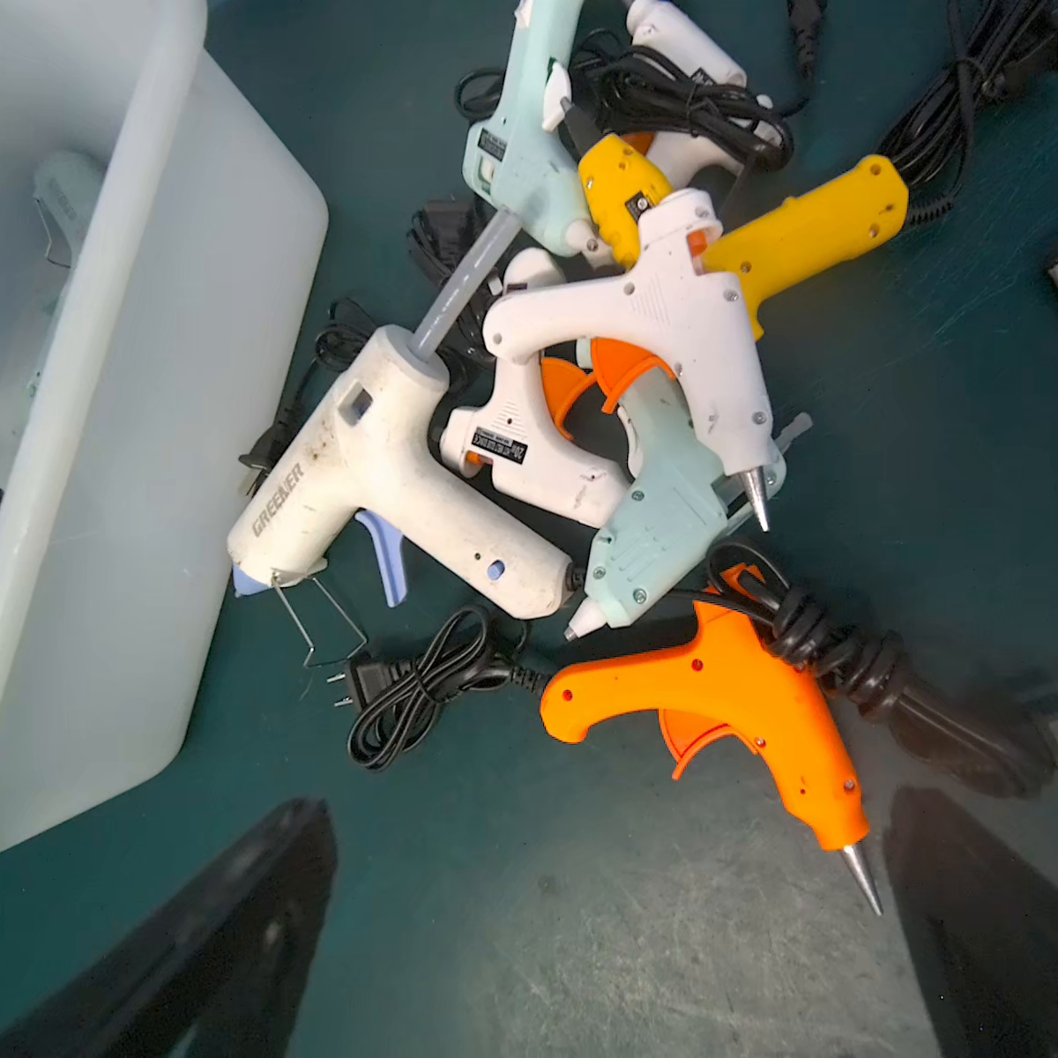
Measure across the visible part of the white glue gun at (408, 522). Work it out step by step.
Real size ≈ 14.4 cm
Edges: (293, 440), (539, 616)
Size in the image = √((539 − 293)² + (616 − 440)²) = 302 px
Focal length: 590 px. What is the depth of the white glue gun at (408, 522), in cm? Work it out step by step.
Depth = focal length × real size / size in the image = 590 × 14.4 / 302 = 28.1 cm
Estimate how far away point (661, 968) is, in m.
0.251
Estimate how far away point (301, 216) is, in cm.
33.5
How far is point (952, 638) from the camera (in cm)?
24.0
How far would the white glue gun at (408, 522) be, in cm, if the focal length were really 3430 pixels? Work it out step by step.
Depth = focal length × real size / size in the image = 3430 × 14.4 / 302 = 163.5 cm
